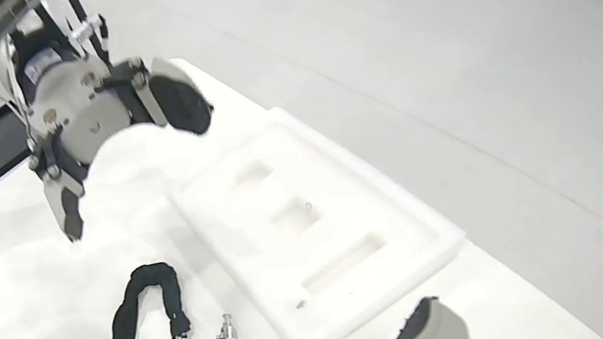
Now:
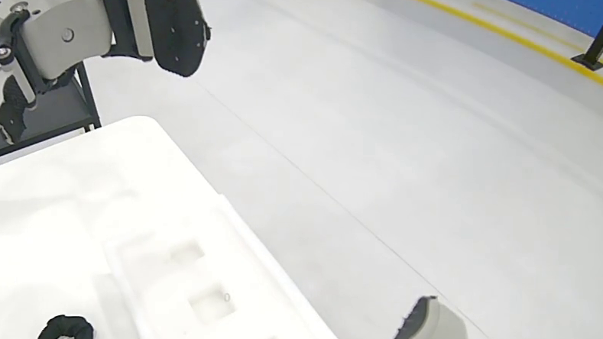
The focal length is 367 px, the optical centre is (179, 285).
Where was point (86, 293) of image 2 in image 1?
[159, 239]
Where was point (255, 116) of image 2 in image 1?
[278, 42]
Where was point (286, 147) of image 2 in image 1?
[320, 65]
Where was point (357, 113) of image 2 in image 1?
[390, 7]
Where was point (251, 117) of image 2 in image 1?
[275, 44]
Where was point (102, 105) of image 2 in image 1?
hidden
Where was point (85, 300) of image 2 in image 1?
[160, 245]
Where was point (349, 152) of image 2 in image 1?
[391, 51]
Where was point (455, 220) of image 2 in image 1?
[528, 95]
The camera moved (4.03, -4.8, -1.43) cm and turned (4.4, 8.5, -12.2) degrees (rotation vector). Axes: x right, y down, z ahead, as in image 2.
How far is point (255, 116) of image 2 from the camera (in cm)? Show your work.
Same point in image 1: (278, 42)
Lens distortion: too large to triangulate
Depth by eye ≈ 172.8 cm
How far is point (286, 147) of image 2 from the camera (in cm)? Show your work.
Same point in image 1: (320, 65)
Lens distortion: too large to triangulate
Depth by eye ≈ 158.4 cm
